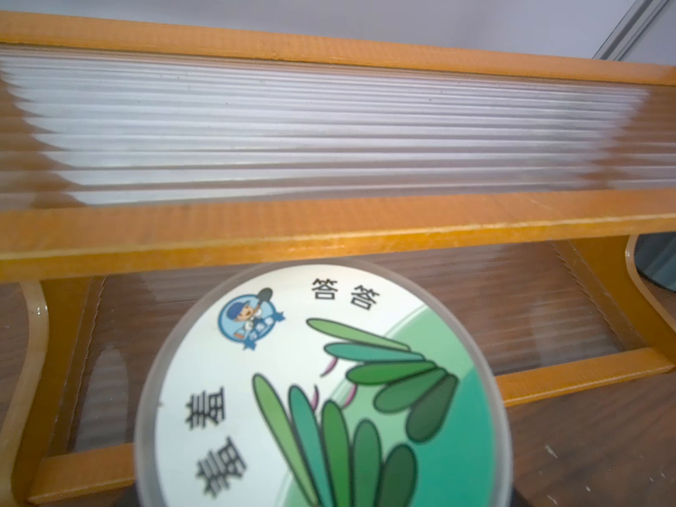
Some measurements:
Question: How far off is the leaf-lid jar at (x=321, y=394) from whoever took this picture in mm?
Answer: 70

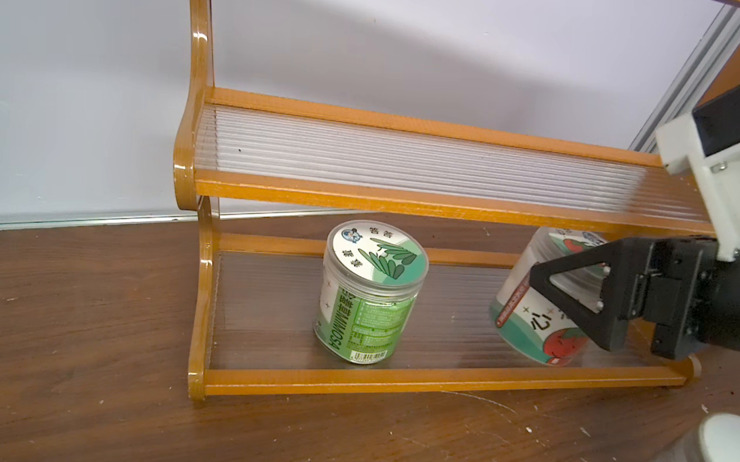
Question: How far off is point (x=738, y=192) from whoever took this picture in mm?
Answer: 264

